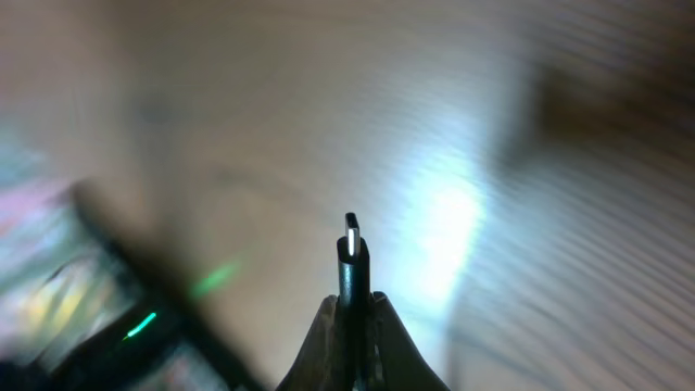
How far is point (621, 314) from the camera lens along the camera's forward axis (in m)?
0.117

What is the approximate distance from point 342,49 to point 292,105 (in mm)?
44

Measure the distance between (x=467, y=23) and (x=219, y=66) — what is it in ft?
0.492

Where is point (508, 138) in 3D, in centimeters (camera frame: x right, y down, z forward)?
(5.7, -1.9, 12.1)

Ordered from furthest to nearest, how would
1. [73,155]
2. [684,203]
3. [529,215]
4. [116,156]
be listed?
[73,155], [116,156], [529,215], [684,203]

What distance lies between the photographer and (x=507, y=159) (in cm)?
12.3

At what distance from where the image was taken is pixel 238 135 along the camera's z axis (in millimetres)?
222

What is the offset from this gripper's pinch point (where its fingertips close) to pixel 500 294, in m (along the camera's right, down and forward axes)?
(0.064, 0.007, 0.049)

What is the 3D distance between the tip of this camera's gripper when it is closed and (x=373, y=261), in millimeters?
91

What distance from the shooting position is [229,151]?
0.235 meters

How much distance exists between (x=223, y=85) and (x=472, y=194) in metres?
0.161

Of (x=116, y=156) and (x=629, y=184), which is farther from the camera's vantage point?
(x=116, y=156)

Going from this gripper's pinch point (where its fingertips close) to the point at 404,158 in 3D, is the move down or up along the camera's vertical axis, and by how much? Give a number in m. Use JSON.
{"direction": "up", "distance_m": 0.050}

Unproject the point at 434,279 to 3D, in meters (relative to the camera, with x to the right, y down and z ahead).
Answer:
(0.042, 0.040, 0.162)

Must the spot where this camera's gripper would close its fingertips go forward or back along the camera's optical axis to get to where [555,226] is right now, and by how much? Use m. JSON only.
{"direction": "forward", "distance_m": 0.026}

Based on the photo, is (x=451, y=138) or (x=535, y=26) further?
(x=451, y=138)

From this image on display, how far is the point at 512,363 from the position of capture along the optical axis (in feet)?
0.496

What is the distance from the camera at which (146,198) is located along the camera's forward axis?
36.7 centimetres

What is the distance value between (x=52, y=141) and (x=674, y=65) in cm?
67.9

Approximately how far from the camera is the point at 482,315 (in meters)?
0.153

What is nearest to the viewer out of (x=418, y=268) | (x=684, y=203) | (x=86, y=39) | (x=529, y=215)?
(x=684, y=203)

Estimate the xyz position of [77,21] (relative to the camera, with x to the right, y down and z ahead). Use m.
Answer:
(-0.248, -0.161, 0.325)

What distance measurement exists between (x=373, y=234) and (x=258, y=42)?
0.377ft

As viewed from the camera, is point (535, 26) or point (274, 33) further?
point (274, 33)

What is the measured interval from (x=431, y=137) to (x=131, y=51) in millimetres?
261

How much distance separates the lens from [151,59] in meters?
0.261

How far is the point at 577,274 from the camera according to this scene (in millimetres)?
122
